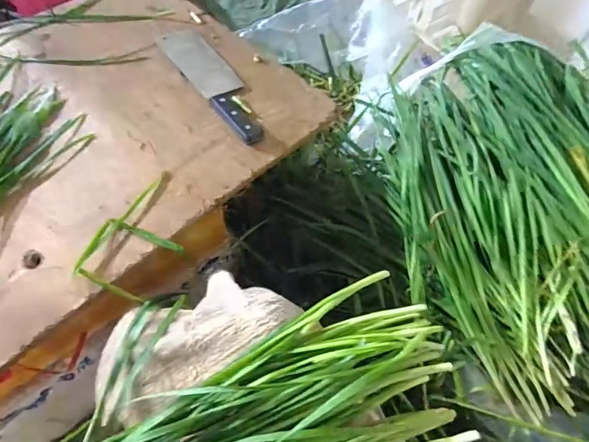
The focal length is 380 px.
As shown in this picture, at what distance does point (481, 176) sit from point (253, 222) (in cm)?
34.7

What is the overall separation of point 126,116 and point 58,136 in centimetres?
9.3

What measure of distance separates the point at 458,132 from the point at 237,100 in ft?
1.025

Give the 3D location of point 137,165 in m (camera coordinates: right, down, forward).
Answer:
(-0.205, -0.072, 0.478)

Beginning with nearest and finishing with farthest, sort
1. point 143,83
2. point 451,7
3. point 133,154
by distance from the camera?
point 133,154, point 143,83, point 451,7

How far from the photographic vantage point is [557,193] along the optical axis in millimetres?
509

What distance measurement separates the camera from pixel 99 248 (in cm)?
40.9

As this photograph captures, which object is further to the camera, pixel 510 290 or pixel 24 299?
pixel 510 290

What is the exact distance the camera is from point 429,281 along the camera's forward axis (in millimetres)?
532

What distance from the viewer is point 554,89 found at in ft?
1.907

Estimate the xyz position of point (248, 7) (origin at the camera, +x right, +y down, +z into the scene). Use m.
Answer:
(-0.168, -0.761, 1.348)

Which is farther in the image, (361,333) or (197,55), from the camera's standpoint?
(197,55)

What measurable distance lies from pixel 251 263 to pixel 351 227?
0.188 m

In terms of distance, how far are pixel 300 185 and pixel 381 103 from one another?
0.191 m

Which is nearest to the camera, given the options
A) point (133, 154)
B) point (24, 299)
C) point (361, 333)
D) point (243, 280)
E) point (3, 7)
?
point (361, 333)

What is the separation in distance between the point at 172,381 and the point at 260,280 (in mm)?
330

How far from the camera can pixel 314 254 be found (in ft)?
2.142

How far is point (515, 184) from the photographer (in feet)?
1.703

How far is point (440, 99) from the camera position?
58.9 centimetres

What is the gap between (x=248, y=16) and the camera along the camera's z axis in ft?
4.374

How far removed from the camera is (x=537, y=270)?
49.6 centimetres

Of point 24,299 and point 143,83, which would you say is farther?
point 143,83

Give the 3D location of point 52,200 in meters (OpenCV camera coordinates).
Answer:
(-0.294, -0.026, 0.437)
